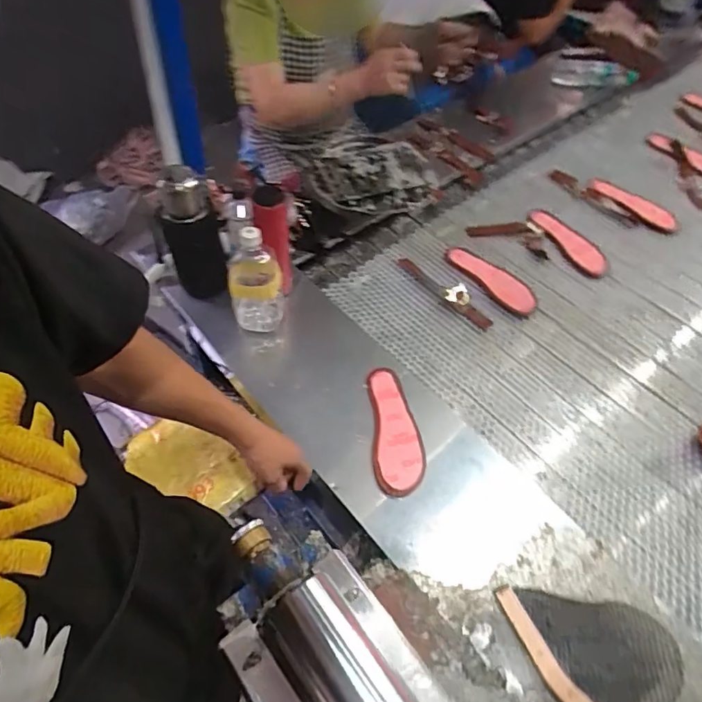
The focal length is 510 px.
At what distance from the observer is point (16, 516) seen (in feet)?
0.700

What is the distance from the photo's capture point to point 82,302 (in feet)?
1.100

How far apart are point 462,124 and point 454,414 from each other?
83.8 centimetres

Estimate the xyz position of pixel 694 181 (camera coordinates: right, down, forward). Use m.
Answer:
(0.882, -0.439, 1.381)

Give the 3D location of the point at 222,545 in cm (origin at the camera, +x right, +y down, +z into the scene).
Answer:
(-14.3, 21.4, 55.7)

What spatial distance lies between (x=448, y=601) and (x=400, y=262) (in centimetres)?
67.6

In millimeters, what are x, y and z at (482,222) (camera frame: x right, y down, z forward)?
(301, -299, 1203)

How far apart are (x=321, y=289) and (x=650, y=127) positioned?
1110 mm

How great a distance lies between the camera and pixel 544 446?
35.84 inches

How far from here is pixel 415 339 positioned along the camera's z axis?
1.025 metres

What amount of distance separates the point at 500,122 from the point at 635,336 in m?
0.699

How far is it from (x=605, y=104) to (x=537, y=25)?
0.305 meters

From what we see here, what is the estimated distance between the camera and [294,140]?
1.322 m

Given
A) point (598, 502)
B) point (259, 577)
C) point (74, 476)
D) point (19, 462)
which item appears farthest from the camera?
point (598, 502)

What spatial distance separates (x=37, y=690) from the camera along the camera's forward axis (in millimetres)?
235

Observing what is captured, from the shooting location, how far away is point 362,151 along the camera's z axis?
1.150 meters

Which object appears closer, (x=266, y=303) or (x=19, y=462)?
(x=19, y=462)

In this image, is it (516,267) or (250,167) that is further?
(250,167)

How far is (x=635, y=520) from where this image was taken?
0.836 meters

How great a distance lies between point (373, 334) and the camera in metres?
1.020

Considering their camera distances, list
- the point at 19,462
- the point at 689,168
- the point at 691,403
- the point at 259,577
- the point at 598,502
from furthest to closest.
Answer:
the point at 689,168, the point at 691,403, the point at 598,502, the point at 259,577, the point at 19,462

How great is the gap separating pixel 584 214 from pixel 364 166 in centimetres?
52.8
